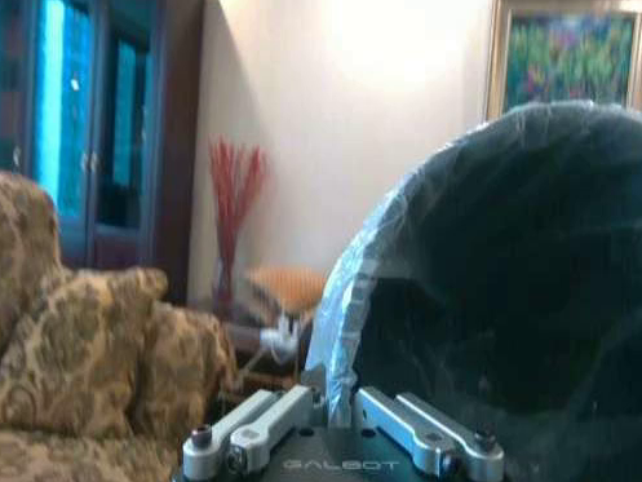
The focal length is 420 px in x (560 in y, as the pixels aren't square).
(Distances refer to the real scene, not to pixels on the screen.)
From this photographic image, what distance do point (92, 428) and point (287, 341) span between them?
871 millimetres

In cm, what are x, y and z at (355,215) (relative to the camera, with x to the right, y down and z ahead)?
(20.2, -11.6, 252.4)

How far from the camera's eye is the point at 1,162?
105.43 inches

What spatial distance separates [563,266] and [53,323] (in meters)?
1.32

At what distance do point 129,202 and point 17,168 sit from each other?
0.81 meters

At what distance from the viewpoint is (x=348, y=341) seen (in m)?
0.16

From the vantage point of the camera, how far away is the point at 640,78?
221.6 centimetres

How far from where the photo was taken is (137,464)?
3.318 feet

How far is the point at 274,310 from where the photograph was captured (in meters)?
2.05

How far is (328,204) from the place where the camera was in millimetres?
2596

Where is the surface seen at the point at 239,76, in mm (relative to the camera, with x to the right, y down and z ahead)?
(-542, -810, 2739)

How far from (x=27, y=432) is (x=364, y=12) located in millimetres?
2303

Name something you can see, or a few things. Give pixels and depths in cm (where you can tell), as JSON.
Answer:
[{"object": "trash bin", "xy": [532, 315]}, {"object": "dark cabinet", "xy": [109, 106], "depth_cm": 249.7}]

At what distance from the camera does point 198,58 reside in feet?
8.97

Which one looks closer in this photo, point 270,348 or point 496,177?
point 496,177

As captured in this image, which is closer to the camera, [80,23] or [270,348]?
[270,348]

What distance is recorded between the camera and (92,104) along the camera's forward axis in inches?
96.44

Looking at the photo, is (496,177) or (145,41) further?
(145,41)
